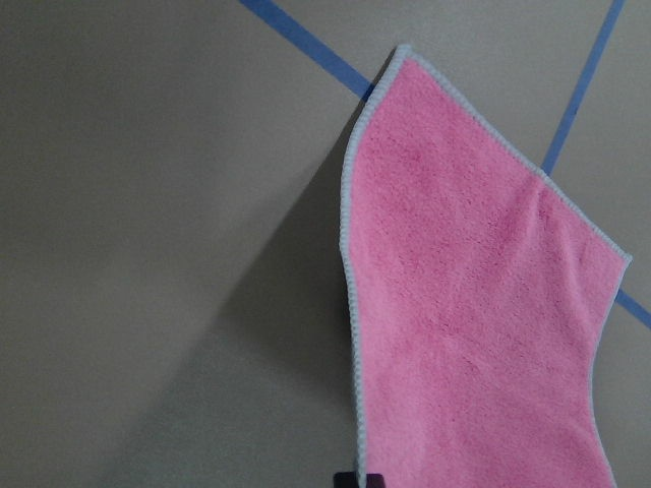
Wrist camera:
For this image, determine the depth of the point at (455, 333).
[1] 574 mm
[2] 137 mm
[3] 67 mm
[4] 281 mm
4
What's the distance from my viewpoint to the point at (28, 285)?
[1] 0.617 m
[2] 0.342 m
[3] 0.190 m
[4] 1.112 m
3
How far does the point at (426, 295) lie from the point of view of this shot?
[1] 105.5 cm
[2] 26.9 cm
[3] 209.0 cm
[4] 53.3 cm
2
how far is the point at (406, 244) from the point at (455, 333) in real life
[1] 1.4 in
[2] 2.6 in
2
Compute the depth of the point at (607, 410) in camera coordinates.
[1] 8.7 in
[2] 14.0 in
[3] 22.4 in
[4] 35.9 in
2
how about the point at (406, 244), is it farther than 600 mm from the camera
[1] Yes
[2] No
2
